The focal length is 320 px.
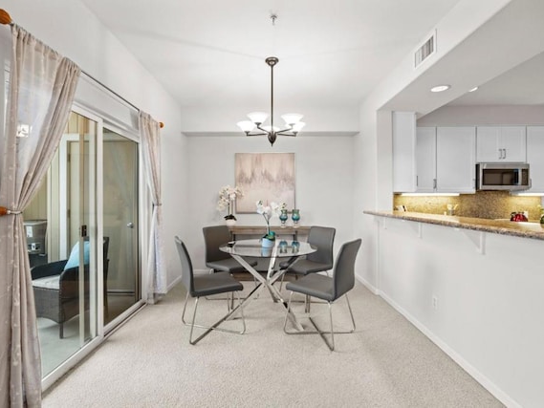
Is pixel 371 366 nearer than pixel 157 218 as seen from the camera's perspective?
Yes

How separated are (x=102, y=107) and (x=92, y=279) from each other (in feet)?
4.80

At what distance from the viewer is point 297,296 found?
158 inches

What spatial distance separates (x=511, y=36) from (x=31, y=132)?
312cm

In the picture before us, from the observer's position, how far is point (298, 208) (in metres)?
5.27

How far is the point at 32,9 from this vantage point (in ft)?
5.94

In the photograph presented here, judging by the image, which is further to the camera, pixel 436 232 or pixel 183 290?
pixel 183 290

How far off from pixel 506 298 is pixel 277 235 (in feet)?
11.3

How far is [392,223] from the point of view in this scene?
12.1 feet

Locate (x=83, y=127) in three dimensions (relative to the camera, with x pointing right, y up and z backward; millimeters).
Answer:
(-1507, 611, -2520)

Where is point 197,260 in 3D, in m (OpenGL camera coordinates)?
(-1.24, -0.93, -5.25)

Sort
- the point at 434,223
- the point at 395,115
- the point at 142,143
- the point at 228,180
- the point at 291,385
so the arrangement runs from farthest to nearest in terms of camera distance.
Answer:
the point at 228,180, the point at 395,115, the point at 142,143, the point at 434,223, the point at 291,385

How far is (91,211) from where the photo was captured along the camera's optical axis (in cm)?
263

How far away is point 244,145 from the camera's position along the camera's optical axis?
526cm

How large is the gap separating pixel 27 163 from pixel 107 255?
4.94ft

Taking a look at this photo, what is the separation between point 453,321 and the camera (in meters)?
2.49

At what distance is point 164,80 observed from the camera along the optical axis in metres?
3.86

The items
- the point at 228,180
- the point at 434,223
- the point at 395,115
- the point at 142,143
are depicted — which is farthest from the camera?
the point at 228,180

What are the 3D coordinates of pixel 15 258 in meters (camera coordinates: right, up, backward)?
(-1.29, -0.27, -1.58)

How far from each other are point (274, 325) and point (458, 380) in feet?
4.99

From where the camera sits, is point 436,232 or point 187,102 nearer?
point 436,232

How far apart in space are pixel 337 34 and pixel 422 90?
1193mm

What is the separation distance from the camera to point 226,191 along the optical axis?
16.8 feet
